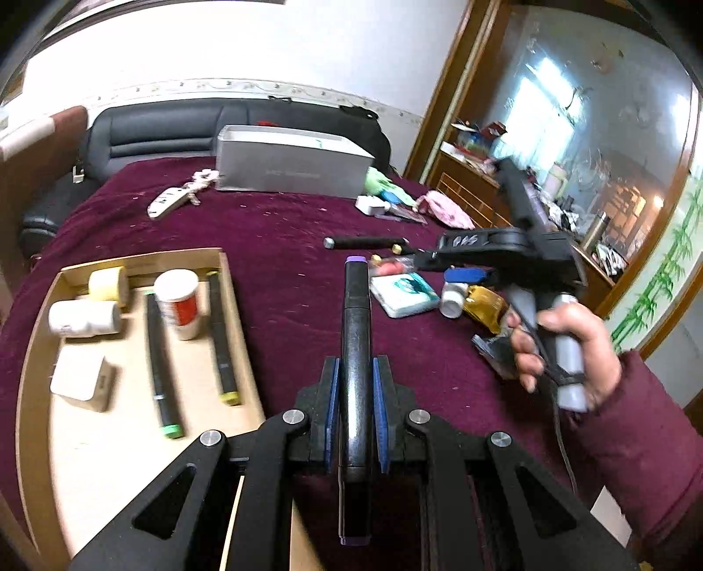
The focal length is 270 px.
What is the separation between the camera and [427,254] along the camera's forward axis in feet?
0.897

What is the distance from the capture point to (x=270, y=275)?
30.2 centimetres

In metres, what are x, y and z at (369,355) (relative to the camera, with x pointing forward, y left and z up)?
(0.117, -0.007, -0.026)

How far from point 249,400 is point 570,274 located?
0.245 meters

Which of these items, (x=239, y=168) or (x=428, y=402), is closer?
(x=428, y=402)

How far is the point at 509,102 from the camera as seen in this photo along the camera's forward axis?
116.3 centimetres

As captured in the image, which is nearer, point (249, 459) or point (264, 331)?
point (249, 459)

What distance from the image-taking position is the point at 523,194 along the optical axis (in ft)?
0.602

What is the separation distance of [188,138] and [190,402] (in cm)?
140.4

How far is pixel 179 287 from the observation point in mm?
174

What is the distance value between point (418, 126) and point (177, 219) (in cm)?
191.1

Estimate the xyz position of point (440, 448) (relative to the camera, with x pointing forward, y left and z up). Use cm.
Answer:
(6.3, -2.4, -4.1)

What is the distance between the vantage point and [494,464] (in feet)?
0.180

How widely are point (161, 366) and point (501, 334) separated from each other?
1.248 feet

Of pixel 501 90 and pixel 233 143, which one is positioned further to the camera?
pixel 501 90

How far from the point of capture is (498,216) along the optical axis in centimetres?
102.2

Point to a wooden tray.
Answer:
(34, 350)

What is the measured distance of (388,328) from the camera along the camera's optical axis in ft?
0.965
